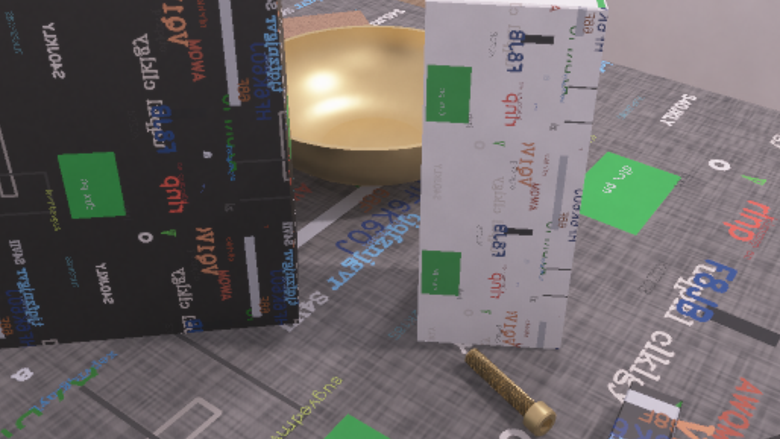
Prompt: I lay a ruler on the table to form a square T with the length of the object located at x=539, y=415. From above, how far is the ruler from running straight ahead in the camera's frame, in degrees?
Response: 55 degrees.

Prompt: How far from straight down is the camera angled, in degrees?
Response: 54 degrees.

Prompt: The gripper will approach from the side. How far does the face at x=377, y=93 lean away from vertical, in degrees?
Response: 57 degrees.

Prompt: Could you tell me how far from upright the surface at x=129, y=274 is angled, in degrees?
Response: 0 degrees.

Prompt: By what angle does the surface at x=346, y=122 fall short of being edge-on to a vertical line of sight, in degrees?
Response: 88 degrees.

